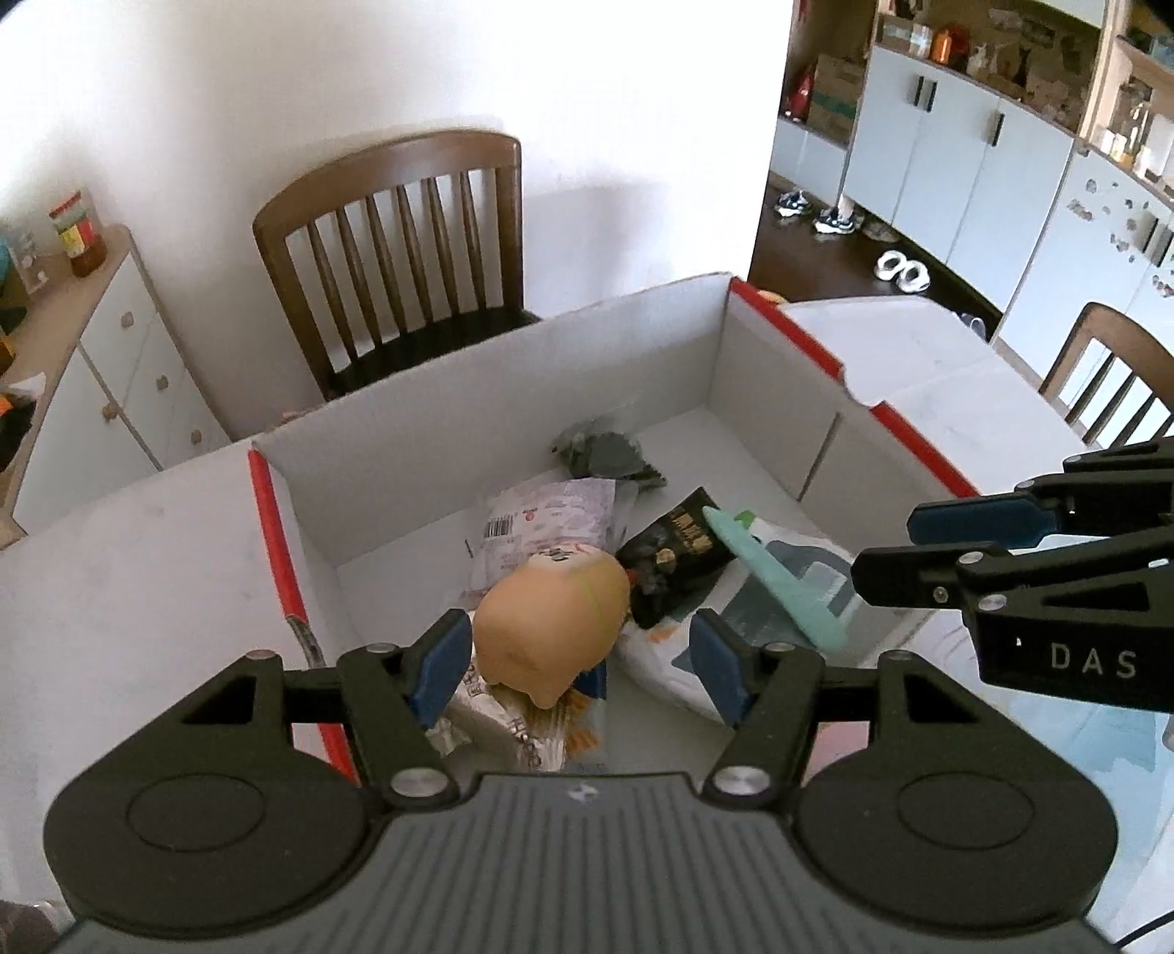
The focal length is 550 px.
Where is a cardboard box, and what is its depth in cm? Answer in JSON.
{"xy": [837, 87], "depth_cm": 181.3}
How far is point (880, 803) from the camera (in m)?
0.05
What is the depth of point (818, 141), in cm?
208.6
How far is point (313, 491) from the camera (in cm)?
25.2
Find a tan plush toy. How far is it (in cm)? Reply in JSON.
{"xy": [552, 621], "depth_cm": 18.9}
